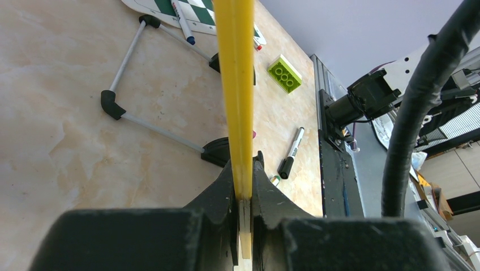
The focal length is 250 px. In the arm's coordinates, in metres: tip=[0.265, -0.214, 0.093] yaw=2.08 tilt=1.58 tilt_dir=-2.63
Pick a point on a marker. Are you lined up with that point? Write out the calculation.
Marker: pixel (187, 33)
Where the gripper would land, going straight down: (177, 211)
Gap right in the picture ≈ -0.037 m, after correcting for the viewing angle (in raw pixels, the point is right of the landing spot)
Gap up in the picture ≈ 0.230 m
Picture right, in the arm's axes = (cos(yaw), sin(yaw)) = (cos(2.08), sin(2.08)) = (-0.487, 0.873)
Picture up, in the arm's axes = (-sin(yaw), cos(yaw)) = (-0.873, -0.487)
Move = gap right × picture right + gap up × picture up = -0.037 × (-0.487, 0.873) + 0.230 × (-0.873, -0.487) = (-0.183, -0.144) m
Target = tip + move = (0.265, -0.214) + (-0.183, -0.144) = (0.082, -0.358) m
Distance to move = √((-0.183)² + (-0.144)²) = 0.233 m
Lined up (within 0.02 m)? 0.233 ≥ 0.02, so no
